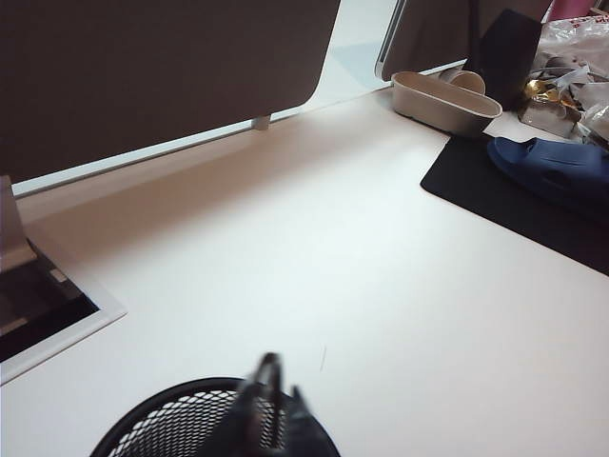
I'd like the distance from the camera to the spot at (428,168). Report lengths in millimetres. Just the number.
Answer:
606
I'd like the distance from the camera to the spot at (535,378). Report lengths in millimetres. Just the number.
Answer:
348
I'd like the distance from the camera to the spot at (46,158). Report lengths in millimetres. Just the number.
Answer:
351
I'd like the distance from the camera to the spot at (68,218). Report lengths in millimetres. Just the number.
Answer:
361
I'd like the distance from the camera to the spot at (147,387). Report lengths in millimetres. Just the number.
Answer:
265
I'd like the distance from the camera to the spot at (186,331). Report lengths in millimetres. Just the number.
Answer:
302
